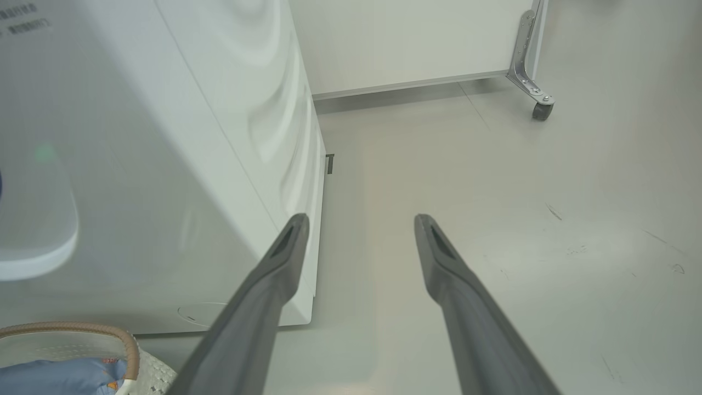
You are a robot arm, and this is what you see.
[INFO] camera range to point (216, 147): 195 millimeters
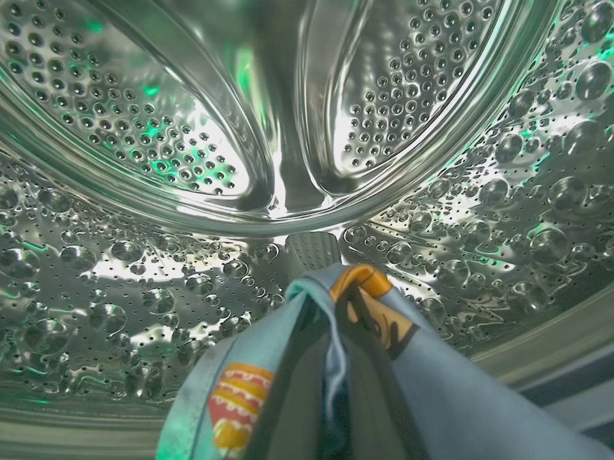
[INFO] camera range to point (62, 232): 288 millimeters
